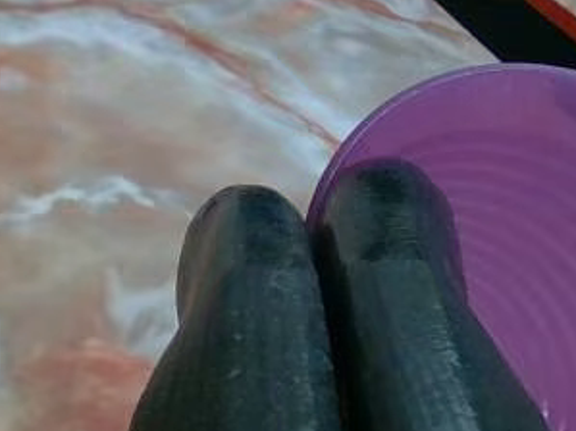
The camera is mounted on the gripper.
Who is nearer to the camera, the spot at pixel (353, 49) or the spot at pixel (505, 129)?
Answer: The spot at pixel (505, 129).
the depth at the spot at pixel (174, 349)?
Answer: 7.1 cm.
Find how much deeper the spot at pixel (309, 104) is than the spot at pixel (528, 214) in this image.
Answer: 30.7 cm.
Find the depth of the spot at pixel (26, 276).
Answer: 28.4 cm.
How far apart, point to point, are the spot at pixel (26, 276) and the spot at pixel (309, 104)?
Answer: 21.1 cm.
Checking: how far is the spot at pixel (353, 49) from the spot at pixel (405, 197)?
Answer: 44.1 cm.
